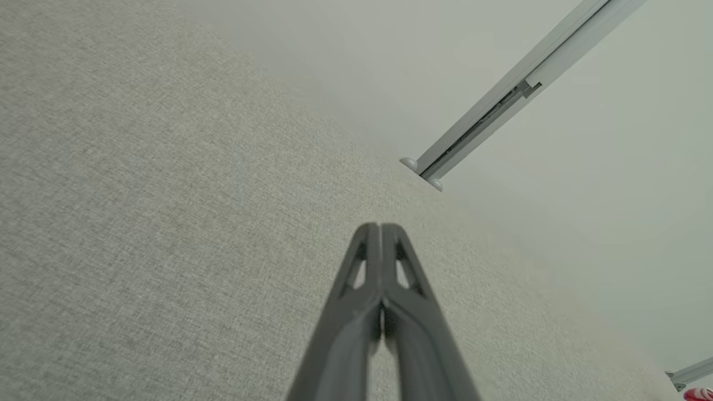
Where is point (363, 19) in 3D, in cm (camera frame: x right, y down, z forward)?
(1.4, -30.5, 67.7)

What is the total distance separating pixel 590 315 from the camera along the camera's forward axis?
536 mm

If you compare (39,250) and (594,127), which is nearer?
(39,250)

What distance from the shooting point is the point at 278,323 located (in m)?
0.216

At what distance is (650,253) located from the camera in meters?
0.870

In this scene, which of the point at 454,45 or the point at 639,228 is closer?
the point at 454,45

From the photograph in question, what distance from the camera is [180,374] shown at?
0.568ft

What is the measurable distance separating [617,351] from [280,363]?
20.09 inches

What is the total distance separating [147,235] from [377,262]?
0.509 ft

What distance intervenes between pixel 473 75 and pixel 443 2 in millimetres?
136

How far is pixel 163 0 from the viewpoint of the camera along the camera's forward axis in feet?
1.230

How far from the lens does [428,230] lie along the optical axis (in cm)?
38.1

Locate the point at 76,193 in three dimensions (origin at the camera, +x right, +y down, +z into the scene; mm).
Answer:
(-131, -3, 196)

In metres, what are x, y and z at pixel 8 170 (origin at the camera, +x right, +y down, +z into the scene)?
(-0.153, -0.013, 0.184)

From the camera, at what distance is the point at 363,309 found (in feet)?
0.254

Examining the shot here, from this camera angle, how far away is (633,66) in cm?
65.6

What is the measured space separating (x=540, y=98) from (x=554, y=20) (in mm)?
133

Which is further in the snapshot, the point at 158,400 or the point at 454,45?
the point at 454,45

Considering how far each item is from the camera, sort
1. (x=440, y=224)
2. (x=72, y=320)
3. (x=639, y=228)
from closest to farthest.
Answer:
(x=72, y=320) < (x=440, y=224) < (x=639, y=228)

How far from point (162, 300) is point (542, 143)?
749 millimetres

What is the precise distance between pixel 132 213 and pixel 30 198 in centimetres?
4.1

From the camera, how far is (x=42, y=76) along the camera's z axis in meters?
0.229

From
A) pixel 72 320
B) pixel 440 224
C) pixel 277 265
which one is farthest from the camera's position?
pixel 440 224
